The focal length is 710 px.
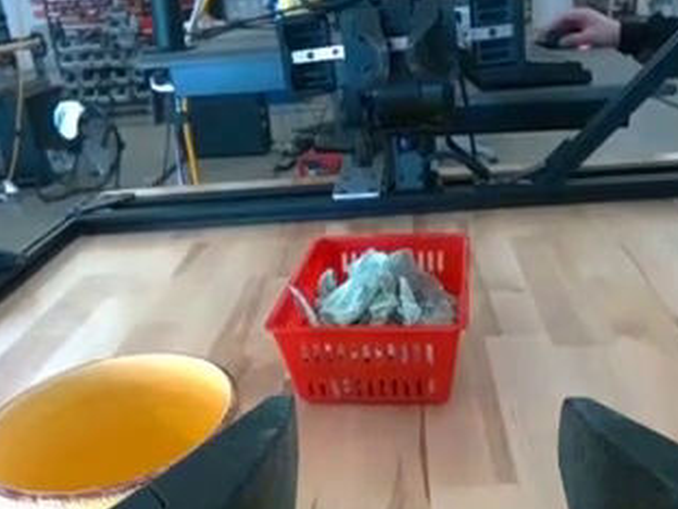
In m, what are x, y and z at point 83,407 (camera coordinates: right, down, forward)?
(-0.093, 0.056, 0.257)

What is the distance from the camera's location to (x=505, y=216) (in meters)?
0.519

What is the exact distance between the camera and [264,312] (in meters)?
0.424

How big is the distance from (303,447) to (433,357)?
74 millimetres

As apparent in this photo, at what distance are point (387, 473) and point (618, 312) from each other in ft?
0.571

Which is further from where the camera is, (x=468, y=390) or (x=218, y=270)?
(x=218, y=270)

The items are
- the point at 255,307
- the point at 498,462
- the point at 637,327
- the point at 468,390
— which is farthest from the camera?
the point at 255,307

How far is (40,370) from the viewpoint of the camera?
38.5cm

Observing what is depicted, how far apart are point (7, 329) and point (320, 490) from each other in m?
0.253

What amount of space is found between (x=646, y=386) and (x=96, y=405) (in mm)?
242

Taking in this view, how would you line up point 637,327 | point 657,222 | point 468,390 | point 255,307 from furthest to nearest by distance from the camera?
point 657,222 > point 255,307 > point 637,327 > point 468,390

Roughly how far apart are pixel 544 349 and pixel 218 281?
21.7 centimetres

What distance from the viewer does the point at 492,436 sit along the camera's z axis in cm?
30.4

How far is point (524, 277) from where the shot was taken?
42.9 centimetres

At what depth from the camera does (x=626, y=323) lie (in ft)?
1.217

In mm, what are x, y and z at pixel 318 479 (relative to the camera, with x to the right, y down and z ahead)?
(-8, 95, 292)

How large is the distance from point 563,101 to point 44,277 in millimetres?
498

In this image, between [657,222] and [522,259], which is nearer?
[522,259]

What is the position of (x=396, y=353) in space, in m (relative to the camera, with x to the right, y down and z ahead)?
(0.028, 0.048, 0.339)

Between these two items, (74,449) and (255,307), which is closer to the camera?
(74,449)

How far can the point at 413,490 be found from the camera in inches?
10.99

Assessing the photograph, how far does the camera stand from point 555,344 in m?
0.361

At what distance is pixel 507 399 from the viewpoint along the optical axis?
32.5 cm
